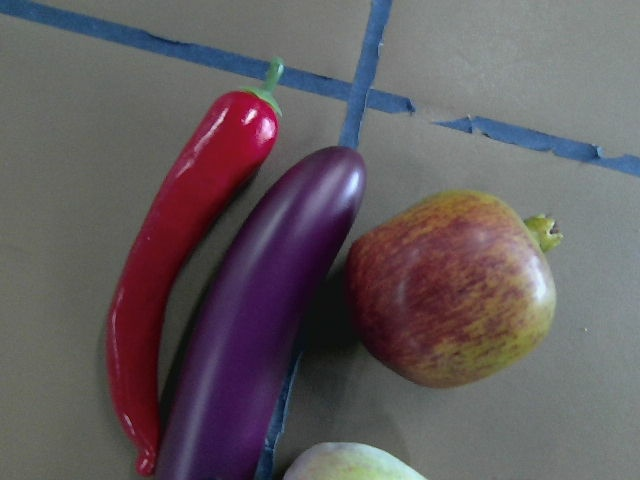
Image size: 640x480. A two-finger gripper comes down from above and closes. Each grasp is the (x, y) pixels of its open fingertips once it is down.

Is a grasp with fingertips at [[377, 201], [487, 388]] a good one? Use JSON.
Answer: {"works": true}

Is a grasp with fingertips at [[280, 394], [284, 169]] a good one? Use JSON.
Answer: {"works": false, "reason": "misses"}

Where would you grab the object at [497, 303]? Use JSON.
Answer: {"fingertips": [[432, 172], [439, 407]]}

